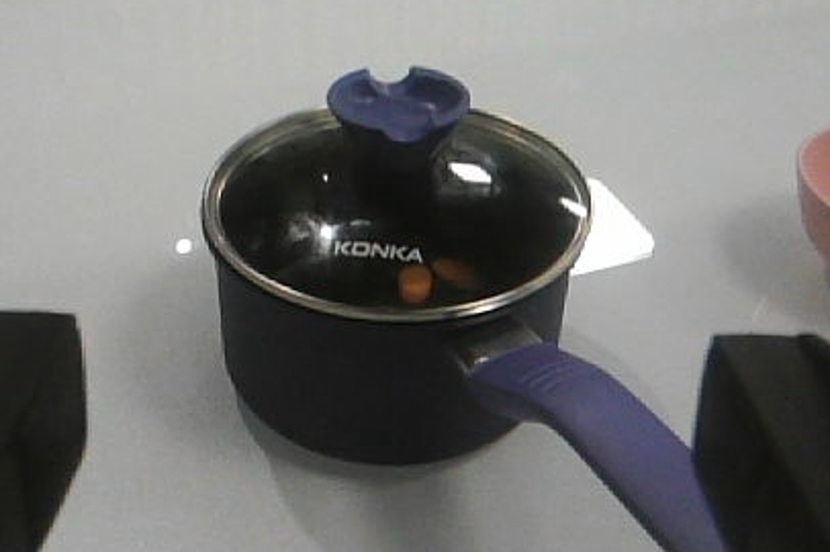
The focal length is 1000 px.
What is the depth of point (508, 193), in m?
0.434
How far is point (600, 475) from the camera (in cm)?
30.9
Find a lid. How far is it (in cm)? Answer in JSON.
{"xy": [389, 205], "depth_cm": 41.3}
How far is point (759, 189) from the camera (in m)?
0.616
